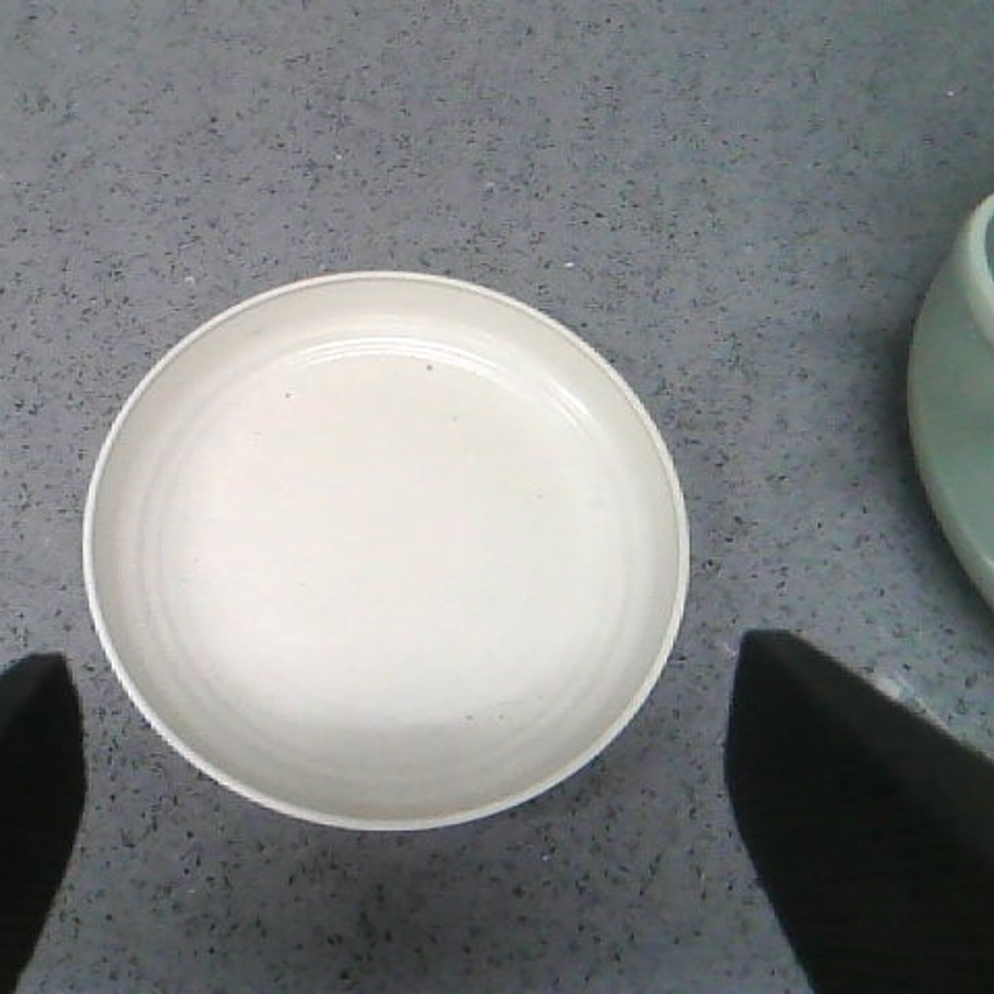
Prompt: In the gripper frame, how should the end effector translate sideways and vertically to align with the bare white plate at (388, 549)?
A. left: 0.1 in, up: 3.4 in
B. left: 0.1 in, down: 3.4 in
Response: B

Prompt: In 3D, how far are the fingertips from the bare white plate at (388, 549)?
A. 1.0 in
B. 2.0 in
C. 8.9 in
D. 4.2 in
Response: C

